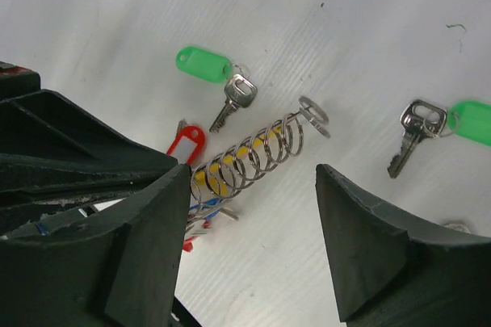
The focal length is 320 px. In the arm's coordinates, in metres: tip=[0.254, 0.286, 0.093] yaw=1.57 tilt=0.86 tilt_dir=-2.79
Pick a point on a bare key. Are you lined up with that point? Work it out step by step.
Bare key: pixel (241, 92)
Going straight down, the gripper lands at: (298, 147)
Gap right in the picture ≈ -0.045 m
Gap up in the picture ≈ 0.039 m
Picture right, in the arm's axes = (cos(yaw), sin(yaw)) = (cos(1.57), sin(1.57)) = (0.001, 1.000)
Picture up, in the arm's axes = (-sin(yaw), cos(yaw)) = (-1.000, 0.001)
Move = gap right * picture right + gap up * picture up = -0.045 * (0.001, 1.000) + 0.039 * (-1.000, 0.001) = (-0.039, -0.045) m
Target = tip + move = (0.254, 0.286) + (-0.039, -0.045) = (0.215, 0.241) m
Length of the move = sqrt((-0.039)^2 + (-0.045)^2) = 0.060 m
Lined up (within 0.02 m)? 0.060 >= 0.02, so no
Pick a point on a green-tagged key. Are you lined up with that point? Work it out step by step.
Green-tagged key: pixel (487, 124)
Going straight down, the gripper lands at: (298, 147)
Gap right in the picture ≈ 0.113 m
Gap up in the picture ≈ 0.019 m
Picture right, in the arm's axes = (cos(yaw), sin(yaw)) = (cos(1.57), sin(1.57)) = (0.001, 1.000)
Picture up, in the arm's axes = (-sin(yaw), cos(yaw)) = (-1.000, 0.001)
Move = gap right * picture right + gap up * picture up = 0.113 * (0.001, 1.000) + 0.019 * (-1.000, 0.001) = (-0.019, 0.113) m
Target = tip + move = (0.254, 0.286) + (-0.019, 0.113) = (0.235, 0.399) m
Length of the move = sqrt((-0.019)^2 + 0.113^2) = 0.115 m
Lined up (within 0.02 m)? 0.115 >= 0.02, so no
